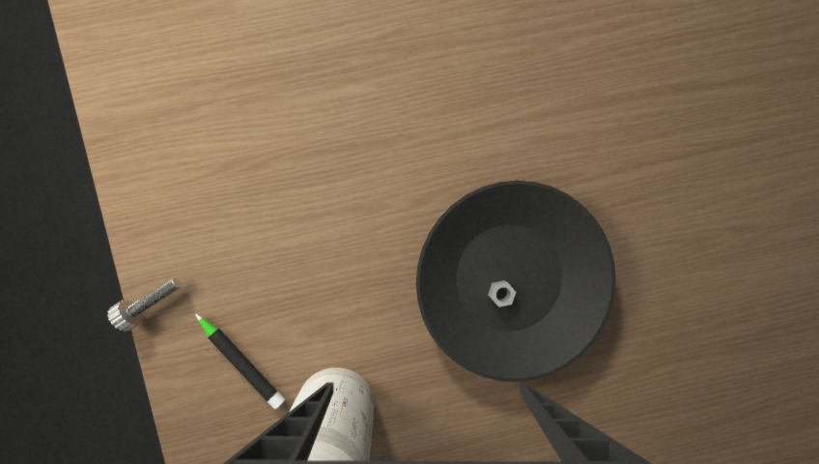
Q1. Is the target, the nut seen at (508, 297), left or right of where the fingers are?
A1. right

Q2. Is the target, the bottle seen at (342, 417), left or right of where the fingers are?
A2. left

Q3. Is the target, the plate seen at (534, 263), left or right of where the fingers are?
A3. right

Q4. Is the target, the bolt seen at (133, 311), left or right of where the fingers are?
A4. left

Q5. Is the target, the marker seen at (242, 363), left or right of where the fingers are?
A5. left

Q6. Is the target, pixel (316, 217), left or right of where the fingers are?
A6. left

